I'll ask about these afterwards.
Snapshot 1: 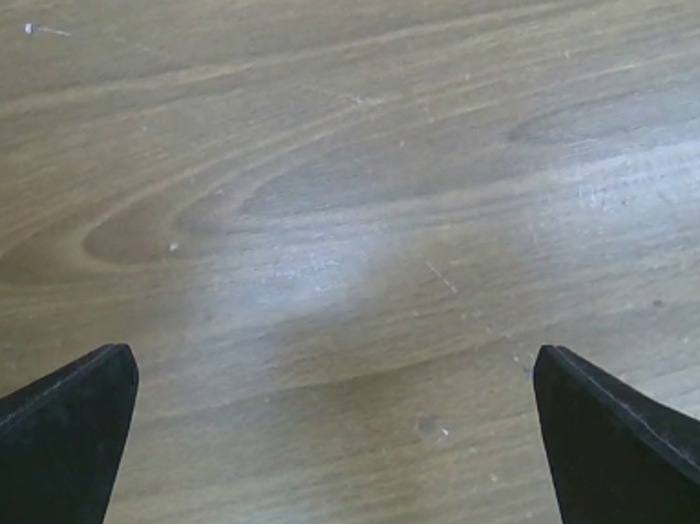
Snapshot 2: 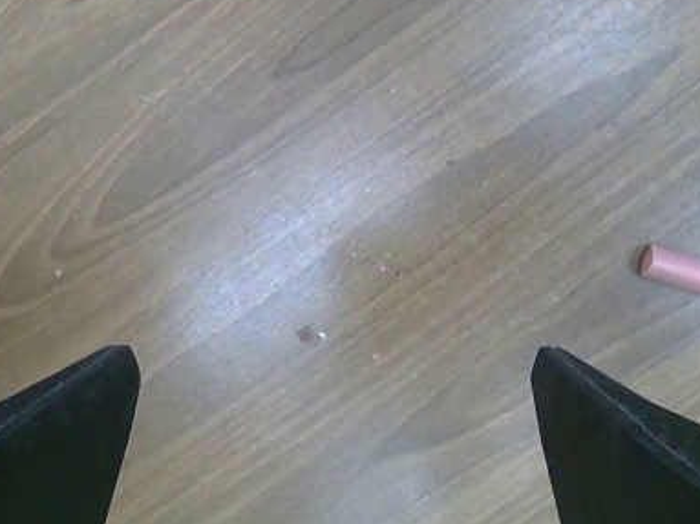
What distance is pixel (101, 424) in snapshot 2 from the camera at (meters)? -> Somewhere near 0.131 m.
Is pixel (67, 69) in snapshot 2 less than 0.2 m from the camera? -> nope
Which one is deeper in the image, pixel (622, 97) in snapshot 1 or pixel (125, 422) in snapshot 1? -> The more distant is pixel (622, 97) in snapshot 1.
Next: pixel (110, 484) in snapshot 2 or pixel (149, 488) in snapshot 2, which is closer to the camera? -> Pixel (110, 484) in snapshot 2 is in front.
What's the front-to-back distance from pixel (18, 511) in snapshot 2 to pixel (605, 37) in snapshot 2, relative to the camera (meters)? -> Approximately 0.164 m.
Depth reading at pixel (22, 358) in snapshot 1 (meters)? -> About 0.254 m.
